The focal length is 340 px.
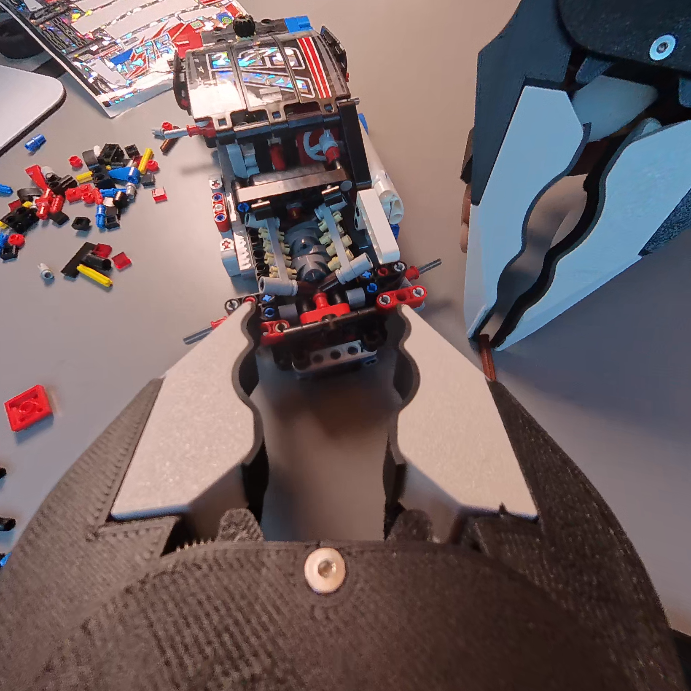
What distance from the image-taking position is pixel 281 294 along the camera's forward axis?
0.150m

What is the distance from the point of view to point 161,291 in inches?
7.36

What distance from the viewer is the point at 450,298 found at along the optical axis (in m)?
0.189

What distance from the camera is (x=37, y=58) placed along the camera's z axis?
0.936 ft

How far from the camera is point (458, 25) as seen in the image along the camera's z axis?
30.9cm

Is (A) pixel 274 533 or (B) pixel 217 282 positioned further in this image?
(B) pixel 217 282

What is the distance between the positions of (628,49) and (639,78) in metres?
0.018

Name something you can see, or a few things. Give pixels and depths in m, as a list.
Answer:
- glossy sticker sheet (116, 21): 0.277 m
- lego car (295, 213): 0.162 m
- grey table (55, 327): 0.176 m

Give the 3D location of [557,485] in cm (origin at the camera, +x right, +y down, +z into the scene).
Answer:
(4.1, 2.7, 6.9)

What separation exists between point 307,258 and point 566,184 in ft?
0.615

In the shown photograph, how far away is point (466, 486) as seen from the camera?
0.068 metres

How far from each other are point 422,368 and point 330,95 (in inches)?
5.34

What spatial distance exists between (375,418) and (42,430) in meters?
0.156

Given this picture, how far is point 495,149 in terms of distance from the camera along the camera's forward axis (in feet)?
0.424

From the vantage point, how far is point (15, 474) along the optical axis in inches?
5.71

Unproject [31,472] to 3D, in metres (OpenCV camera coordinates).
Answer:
(-0.140, 0.057, 0.146)

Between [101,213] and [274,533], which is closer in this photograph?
[274,533]

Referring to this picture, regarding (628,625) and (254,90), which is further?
(254,90)
